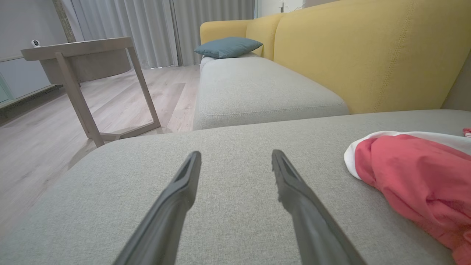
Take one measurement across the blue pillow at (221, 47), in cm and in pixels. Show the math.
Physical size ≈ 66.2 cm
Opposite edges: (194, 50), (262, 44)
Size in the image = sqrt((262 - 194)^2 + (50 - 44)^2) = 68 px
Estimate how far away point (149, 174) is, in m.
0.294
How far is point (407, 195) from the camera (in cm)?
16.9
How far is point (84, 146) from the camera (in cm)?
110.2
